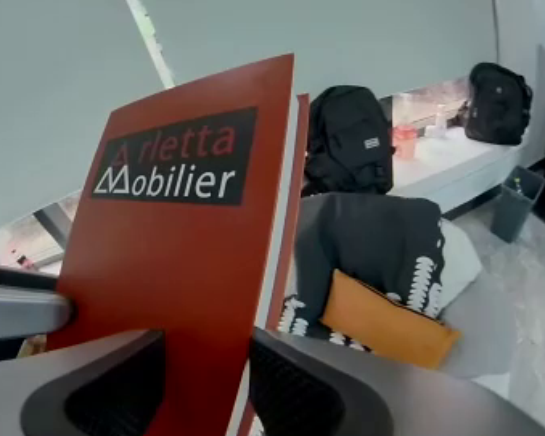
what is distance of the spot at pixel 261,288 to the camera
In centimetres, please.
10.9 cm
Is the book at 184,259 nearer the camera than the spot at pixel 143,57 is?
yes
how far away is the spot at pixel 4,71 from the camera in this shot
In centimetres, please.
44.1 cm
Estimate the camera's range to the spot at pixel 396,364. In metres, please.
0.073 m
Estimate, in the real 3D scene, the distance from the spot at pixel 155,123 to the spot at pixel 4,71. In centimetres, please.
100.1 cm
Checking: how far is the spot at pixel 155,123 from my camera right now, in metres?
0.141 m
